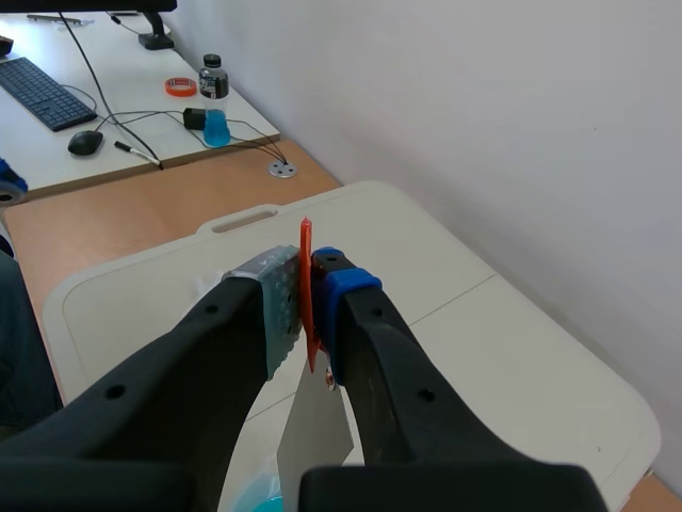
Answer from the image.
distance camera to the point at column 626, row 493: 42.8 centimeters
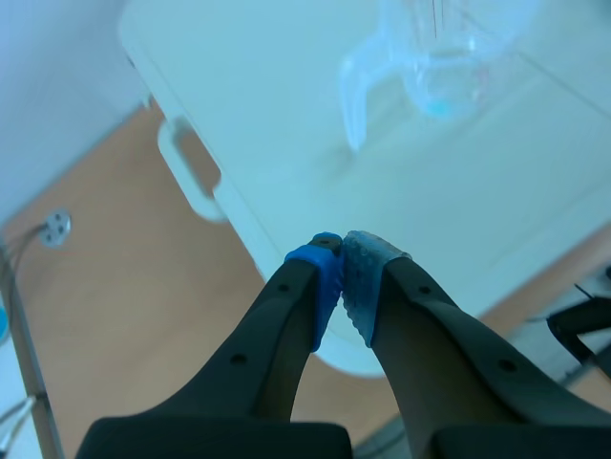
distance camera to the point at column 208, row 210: 36.1 centimeters
